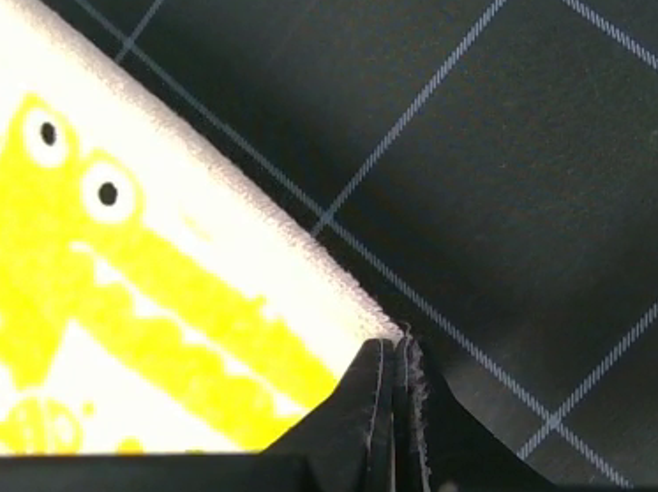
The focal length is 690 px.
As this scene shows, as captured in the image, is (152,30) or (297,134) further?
(152,30)

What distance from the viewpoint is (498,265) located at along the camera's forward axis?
0.737ft

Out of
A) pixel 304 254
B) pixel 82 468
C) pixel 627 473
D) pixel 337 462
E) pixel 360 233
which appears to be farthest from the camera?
pixel 360 233

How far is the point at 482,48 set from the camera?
0.231 metres

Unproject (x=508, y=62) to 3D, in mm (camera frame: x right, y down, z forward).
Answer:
(60, -61, 228)

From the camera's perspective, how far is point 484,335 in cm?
22.5

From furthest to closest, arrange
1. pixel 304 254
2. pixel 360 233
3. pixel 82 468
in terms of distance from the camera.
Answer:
pixel 360 233, pixel 304 254, pixel 82 468

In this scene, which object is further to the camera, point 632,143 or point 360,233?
point 360,233

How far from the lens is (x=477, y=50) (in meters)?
0.232

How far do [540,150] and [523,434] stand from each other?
93 millimetres

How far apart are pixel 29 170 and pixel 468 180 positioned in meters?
0.174

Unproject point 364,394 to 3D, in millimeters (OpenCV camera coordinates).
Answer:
(6, 24, 110)

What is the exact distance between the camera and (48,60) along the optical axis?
0.185 metres

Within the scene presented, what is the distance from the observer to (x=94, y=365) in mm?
272

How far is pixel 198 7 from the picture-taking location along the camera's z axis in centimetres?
27.3

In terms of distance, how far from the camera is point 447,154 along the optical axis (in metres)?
0.234

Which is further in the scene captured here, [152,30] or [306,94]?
[152,30]

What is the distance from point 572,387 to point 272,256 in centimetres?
11.5

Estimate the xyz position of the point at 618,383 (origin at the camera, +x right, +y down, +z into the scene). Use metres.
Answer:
(0.092, 0.043, 0.208)

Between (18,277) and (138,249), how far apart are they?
0.182ft

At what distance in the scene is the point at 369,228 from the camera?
24.2 cm

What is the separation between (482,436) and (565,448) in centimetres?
13.9

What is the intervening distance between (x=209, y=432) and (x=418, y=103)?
0.140 metres
